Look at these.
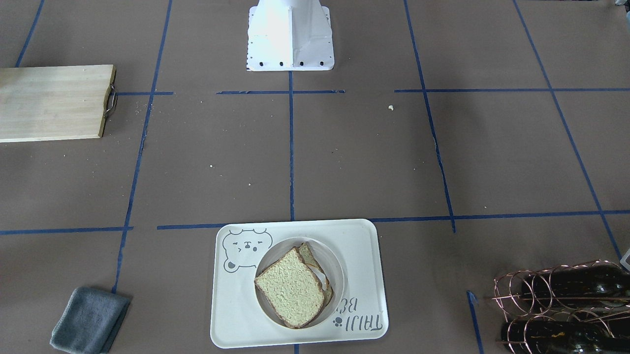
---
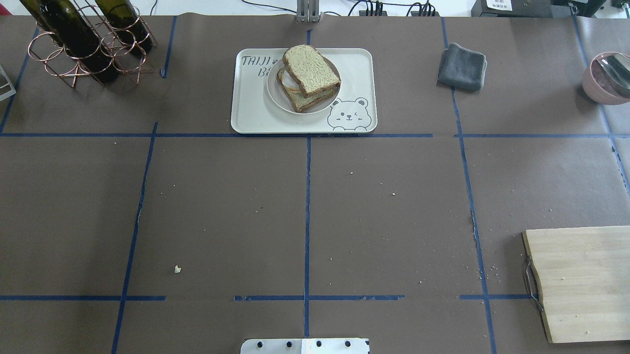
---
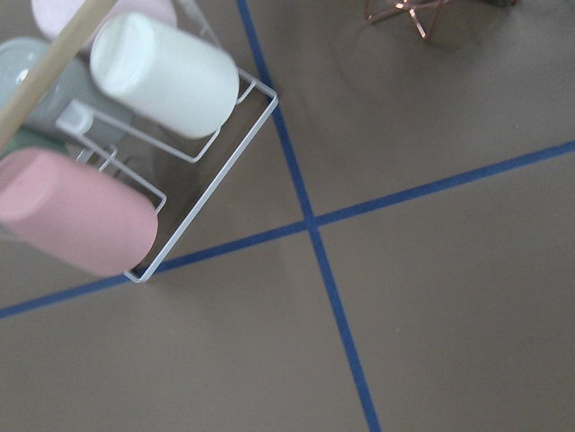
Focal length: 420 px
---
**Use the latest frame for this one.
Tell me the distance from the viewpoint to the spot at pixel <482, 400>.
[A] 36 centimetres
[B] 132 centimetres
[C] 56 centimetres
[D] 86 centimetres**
A

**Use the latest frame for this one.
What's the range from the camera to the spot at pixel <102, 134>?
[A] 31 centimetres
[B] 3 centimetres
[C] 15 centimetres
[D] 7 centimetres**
A

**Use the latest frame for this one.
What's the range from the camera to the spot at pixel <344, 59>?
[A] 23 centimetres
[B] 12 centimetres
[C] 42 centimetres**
C

